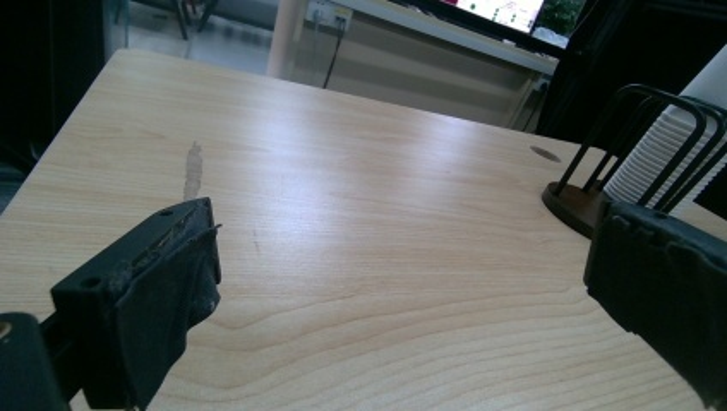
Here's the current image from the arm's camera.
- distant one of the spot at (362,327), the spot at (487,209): the spot at (487,209)
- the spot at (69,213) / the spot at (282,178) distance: 12.0 centimeters
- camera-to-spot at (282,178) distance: 25.8 centimeters
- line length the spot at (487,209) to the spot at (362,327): 19.4 centimeters
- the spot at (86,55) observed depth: 105.9 centimeters
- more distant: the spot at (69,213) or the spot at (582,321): the spot at (582,321)
